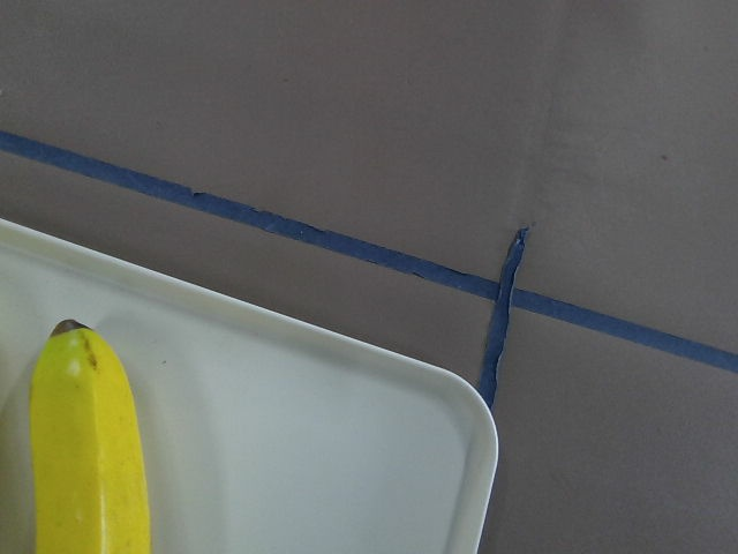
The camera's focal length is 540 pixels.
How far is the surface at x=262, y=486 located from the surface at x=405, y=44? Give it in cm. 24.9 cm
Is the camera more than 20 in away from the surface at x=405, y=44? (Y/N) N
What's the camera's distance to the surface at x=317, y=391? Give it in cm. 24.8 cm
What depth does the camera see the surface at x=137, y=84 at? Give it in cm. 28.1 cm
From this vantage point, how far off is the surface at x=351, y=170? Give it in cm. 28.4 cm
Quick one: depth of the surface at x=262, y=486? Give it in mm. 234 mm
